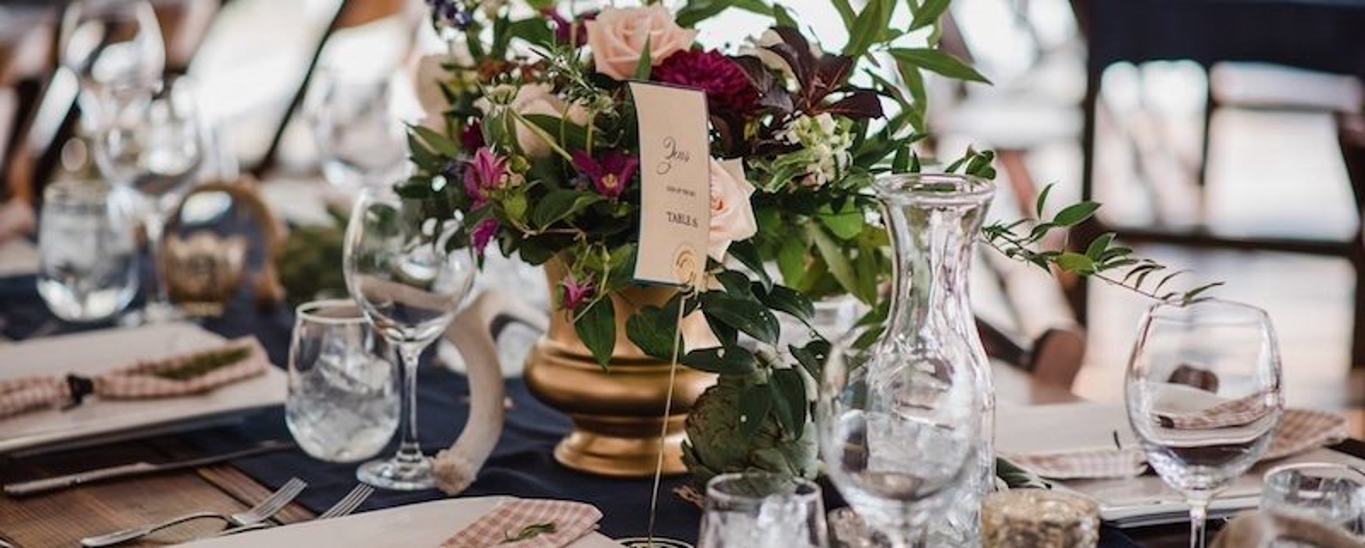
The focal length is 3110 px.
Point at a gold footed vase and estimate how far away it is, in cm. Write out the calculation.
Position in the image: (616, 390)
Endpoints: (553, 260), (652, 473)
Apparent size = √((652 - 553)² + (473 - 260)²) = 235 px
True size ≈ 16.4 cm
Depth = focal length × true size / apparent size = 3110 × 16.4 / 235 = 217.0 cm
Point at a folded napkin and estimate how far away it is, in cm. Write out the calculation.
Position in the image: (1135, 458)
Endpoints: (1012, 461), (1343, 424)
Apparent size = √((1343 - 1012)² + (461 - 424)²) = 333 px
True size ≈ 23.1 cm
Depth = focal length × true size / apparent size = 3110 × 23.1 / 333 = 215.7 cm
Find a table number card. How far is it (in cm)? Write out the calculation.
Position in the image: (673, 183)
Endpoints: (671, 86), (674, 284)
Apparent size = √((674 - 671)² + (284 - 86)²) = 198 px
True size ≈ 12.3 cm
Depth = focal length × true size / apparent size = 3110 × 12.3 / 198 = 193.2 cm
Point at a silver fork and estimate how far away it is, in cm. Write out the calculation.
Position in the image: (328, 514)
Endpoints: (215, 535), (372, 492)
Apparent size = √((372 - 215)² + (535 - 492)²) = 163 px
True size ≈ 11.1 cm
Depth = focal length × true size / apparent size = 3110 × 11.1 / 163 = 211.8 cm
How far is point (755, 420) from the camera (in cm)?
201.4
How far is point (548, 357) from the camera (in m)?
2.194
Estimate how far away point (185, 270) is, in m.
2.826
